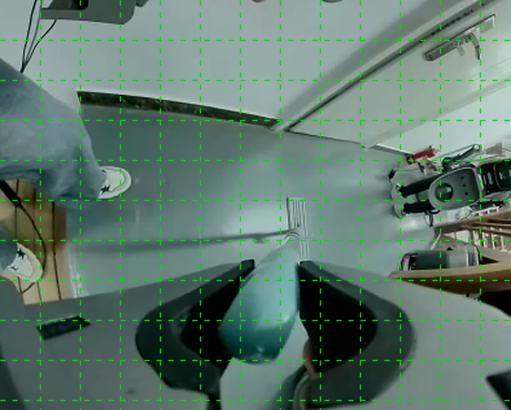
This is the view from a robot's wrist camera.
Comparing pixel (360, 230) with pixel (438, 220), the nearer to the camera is pixel (360, 230).
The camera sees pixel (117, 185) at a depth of 749 millimetres.
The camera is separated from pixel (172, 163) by 913 millimetres.
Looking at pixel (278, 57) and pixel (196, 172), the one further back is pixel (196, 172).
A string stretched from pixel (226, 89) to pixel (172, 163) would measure 456 millimetres.
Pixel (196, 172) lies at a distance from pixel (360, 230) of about 1318 millimetres.
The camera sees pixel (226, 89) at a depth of 839 millimetres.
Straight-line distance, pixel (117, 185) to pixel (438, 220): 3892 millimetres.
